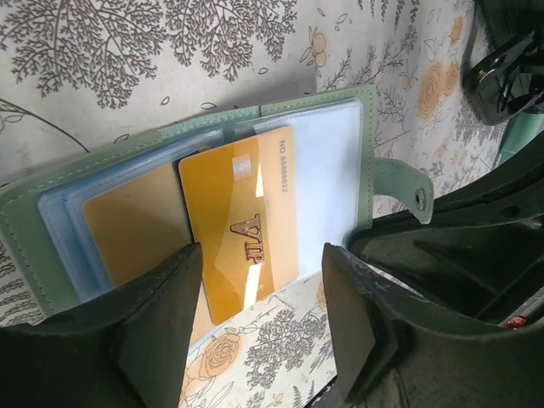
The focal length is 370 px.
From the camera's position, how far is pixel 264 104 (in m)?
0.151

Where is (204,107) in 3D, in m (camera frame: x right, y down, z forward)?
(-0.027, -0.038, 0.145)

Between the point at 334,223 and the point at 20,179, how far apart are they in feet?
0.450

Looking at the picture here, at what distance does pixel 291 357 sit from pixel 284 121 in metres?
0.175

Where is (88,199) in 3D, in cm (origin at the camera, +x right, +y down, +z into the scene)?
(-5.6, -0.1, 11.1)

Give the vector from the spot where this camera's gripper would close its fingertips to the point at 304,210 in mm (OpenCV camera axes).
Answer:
(19, -17, 27)

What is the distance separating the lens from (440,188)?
15.03 inches

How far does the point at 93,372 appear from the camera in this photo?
0.182 feet

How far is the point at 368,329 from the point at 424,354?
0.029 m

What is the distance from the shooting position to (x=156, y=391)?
87 millimetres

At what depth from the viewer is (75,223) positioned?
0.364 feet

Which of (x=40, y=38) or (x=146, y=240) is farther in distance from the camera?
(x=146, y=240)

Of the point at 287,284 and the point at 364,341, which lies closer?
the point at 364,341

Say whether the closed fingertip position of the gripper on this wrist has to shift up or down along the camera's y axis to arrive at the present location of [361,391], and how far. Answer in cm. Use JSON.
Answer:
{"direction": "down", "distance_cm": 2.6}

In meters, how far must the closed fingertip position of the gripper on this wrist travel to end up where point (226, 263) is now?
0.021

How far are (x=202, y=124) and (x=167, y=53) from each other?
0.029 metres

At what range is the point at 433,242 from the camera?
0.192 m

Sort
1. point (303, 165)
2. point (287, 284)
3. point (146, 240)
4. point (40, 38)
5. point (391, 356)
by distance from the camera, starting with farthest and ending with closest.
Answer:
point (287, 284) → point (303, 165) → point (146, 240) → point (40, 38) → point (391, 356)

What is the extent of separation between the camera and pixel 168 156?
0.129 m

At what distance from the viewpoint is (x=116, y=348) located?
0.209 ft

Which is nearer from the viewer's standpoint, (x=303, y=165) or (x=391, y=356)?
(x=391, y=356)

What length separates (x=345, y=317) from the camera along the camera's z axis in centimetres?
10.7

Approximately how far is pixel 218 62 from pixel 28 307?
0.110 metres

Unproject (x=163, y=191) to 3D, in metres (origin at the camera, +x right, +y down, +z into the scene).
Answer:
(-0.039, -0.004, 0.130)

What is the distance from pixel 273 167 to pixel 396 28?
0.145 metres

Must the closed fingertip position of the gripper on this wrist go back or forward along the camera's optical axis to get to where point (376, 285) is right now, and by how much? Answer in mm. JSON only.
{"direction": "back", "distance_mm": 51}

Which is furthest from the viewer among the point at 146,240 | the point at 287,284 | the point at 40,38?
the point at 287,284
